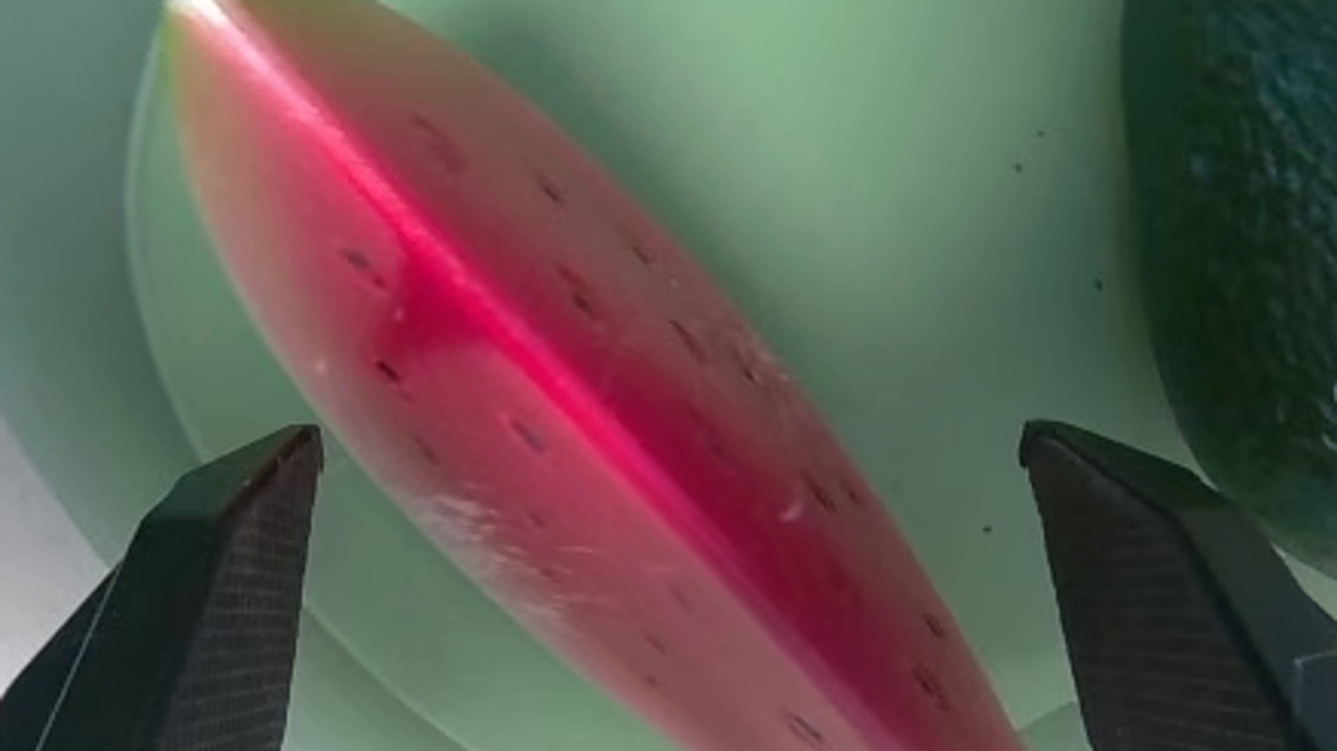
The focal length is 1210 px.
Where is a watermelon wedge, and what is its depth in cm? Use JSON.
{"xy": [541, 377], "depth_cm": 9.9}
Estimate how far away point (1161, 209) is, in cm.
16.1
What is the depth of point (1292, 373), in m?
0.147
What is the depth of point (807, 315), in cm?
16.9
